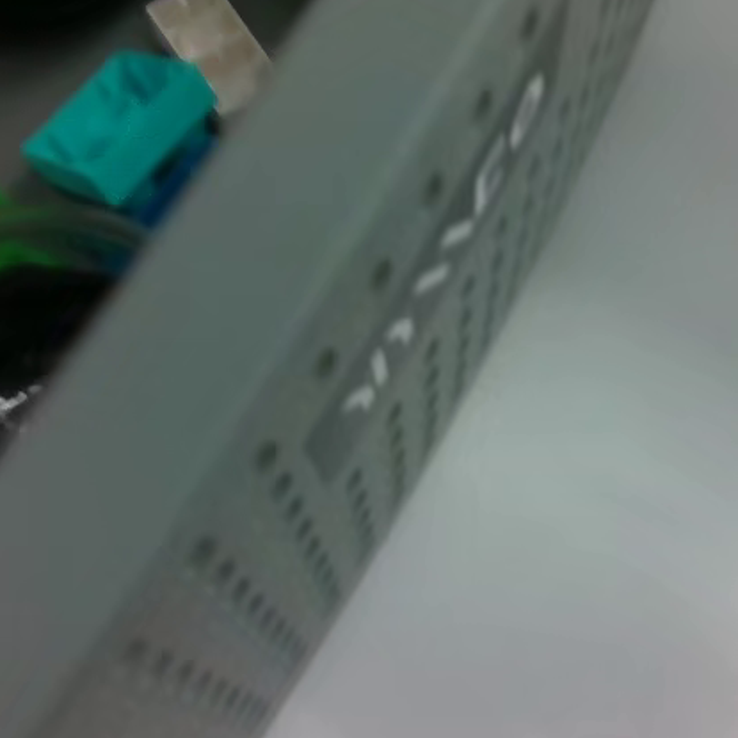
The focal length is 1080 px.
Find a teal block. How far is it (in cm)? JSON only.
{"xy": [137, 109], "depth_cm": 22.5}
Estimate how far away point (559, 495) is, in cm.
21.7
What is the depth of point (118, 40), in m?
0.248
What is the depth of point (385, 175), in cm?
6.3
